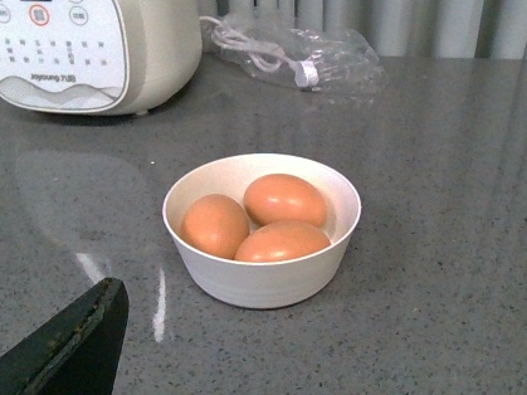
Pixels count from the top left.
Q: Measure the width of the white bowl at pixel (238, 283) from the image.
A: 10.9cm.
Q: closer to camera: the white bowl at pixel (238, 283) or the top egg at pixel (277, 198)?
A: The white bowl.
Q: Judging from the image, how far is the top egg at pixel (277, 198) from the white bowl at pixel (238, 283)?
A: 7.2cm.
